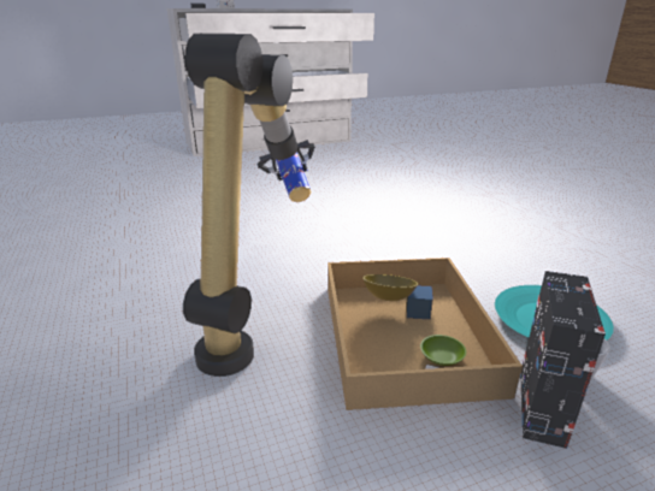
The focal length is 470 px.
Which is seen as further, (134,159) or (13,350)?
(134,159)

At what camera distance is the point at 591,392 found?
828 mm

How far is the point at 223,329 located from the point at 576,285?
591 mm

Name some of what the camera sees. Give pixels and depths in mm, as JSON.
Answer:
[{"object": "bowl", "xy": [389, 291], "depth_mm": 966}, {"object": "can", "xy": [294, 179], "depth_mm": 1048}, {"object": "block", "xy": [419, 303], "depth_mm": 1013}]

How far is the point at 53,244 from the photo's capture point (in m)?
1.38

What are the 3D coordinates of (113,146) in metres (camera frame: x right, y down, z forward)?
(-1.078, -0.500, 2.400)

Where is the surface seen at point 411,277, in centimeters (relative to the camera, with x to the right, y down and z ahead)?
(20.7, 7.9, 115.0)

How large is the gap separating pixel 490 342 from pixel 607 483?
293 mm

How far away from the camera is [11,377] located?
877 mm

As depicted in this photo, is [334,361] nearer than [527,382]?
No

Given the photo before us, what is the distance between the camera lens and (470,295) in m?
0.99

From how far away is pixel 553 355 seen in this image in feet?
2.16

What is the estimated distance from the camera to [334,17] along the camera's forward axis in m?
1.93

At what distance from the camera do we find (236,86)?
753 millimetres

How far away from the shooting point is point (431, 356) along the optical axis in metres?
0.91

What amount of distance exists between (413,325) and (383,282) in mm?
122

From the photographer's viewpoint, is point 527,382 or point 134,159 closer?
point 527,382

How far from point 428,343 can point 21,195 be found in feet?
5.30
